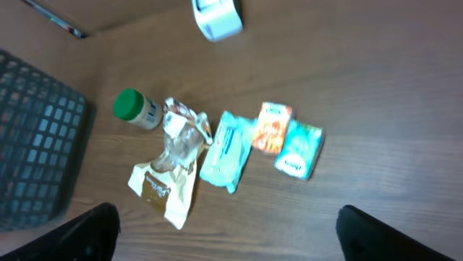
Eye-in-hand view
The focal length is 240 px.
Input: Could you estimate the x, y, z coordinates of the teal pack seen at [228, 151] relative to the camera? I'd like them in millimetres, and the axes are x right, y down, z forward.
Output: -1, 38, 398
